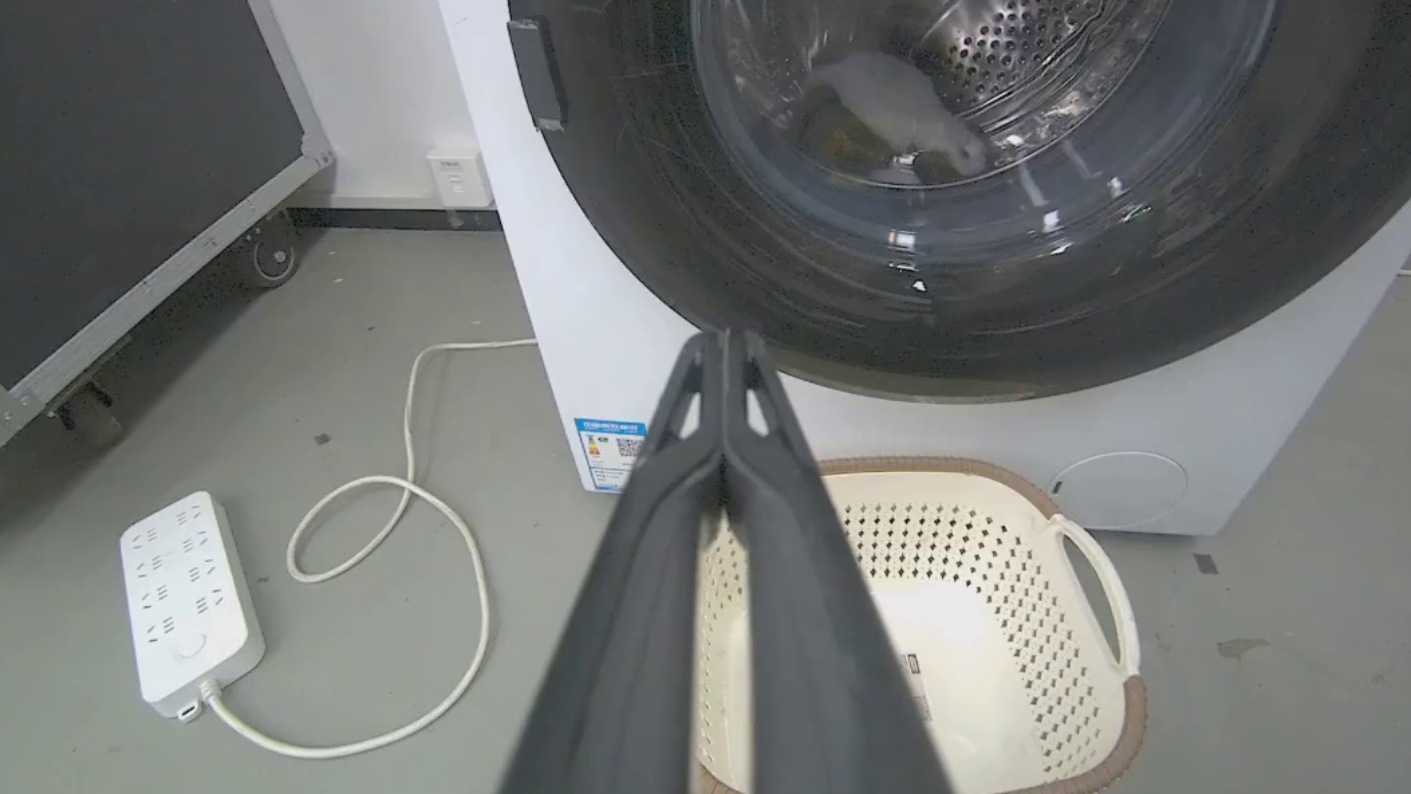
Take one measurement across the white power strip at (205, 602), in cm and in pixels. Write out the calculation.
True span ≈ 11.2 cm
Edges: (130, 624), (248, 590)
Apparent span = sqrt((248 - 130)^2 + (624 - 590)^2) = 123 px
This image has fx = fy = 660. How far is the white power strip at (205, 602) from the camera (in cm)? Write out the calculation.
Distance from the camera = focal length * true span / apparent span = 660 * 11.2 / 123 = 60.1 cm
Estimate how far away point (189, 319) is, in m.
1.033
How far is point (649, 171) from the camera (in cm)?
40.7
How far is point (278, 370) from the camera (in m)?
0.914
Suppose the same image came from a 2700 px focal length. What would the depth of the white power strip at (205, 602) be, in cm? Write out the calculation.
Distance from the camera = focal length * true span / apparent span = 2700 * 11.2 / 123 = 245.9 cm
